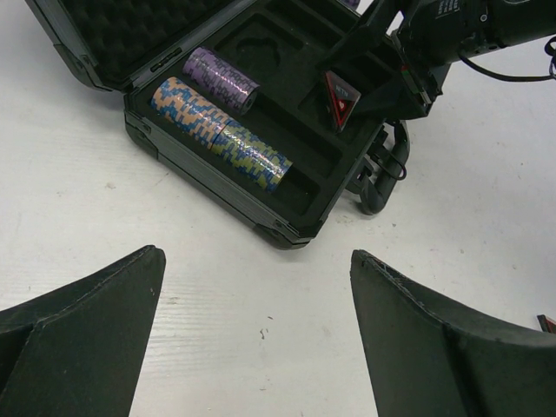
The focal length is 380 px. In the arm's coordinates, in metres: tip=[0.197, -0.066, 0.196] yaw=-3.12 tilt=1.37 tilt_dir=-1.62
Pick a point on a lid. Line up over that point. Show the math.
Lid: at (115, 34)
Going straight down, the gripper lands at: (188, 332)
Error right in the picture: about -0.099 m
Error up in the picture: about 0.232 m
Picture right, in the arm's axes = (cos(yaw), sin(yaw)) = (cos(-3.12), sin(-3.12)) = (-1.000, -0.022)
Picture up, in the arm's axes = (-sin(yaw), cos(yaw)) = (0.022, -1.000)
Move = error right * picture right + error up * picture up = -0.099 * (-1.000, -0.022) + 0.232 * (0.022, -1.000) = (0.104, -0.230) m
Target = tip + move = (0.197, -0.066) + (0.104, -0.230) = (0.301, -0.296) m
Distance to move = sqrt(0.104^2 + (-0.230)^2) = 0.252 m
Lined up to begin with (within 0.02 m)? 0.252 >= 0.02, so no
